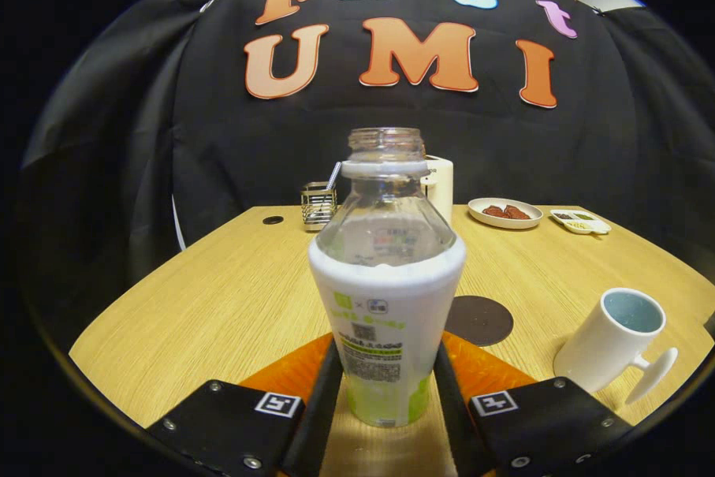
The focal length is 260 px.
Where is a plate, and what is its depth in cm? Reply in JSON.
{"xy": [506, 223], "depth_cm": 51.8}
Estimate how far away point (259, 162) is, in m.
0.695
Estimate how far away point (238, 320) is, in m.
0.241
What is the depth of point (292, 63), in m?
0.575
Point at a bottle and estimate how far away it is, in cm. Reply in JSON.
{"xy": [387, 251], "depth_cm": 8.2}
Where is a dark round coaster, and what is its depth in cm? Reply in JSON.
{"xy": [478, 322], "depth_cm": 25.1}
